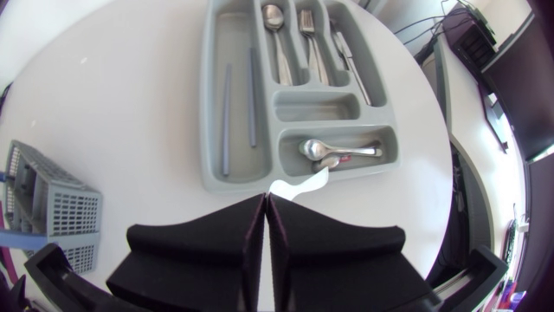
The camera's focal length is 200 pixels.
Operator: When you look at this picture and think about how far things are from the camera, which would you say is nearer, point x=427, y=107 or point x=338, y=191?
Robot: Point x=338, y=191
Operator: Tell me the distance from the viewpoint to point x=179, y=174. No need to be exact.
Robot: About 243 millimetres
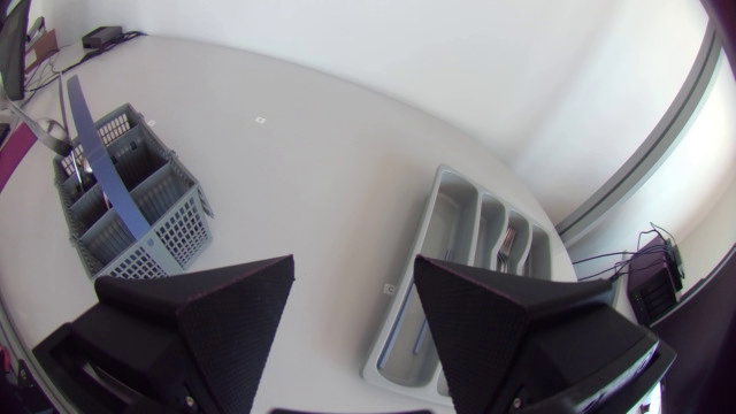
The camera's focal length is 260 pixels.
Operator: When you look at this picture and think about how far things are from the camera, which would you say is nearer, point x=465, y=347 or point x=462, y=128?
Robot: Point x=465, y=347
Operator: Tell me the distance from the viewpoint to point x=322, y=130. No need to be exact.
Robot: About 494 millimetres
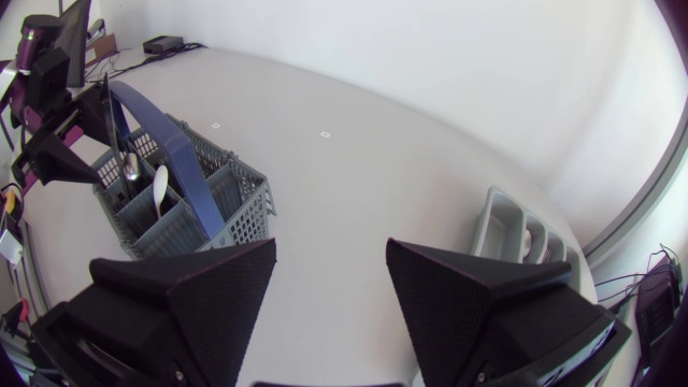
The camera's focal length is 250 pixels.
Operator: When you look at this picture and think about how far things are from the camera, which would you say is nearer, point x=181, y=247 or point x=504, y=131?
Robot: Point x=181, y=247
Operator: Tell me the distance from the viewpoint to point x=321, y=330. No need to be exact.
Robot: About 245 millimetres
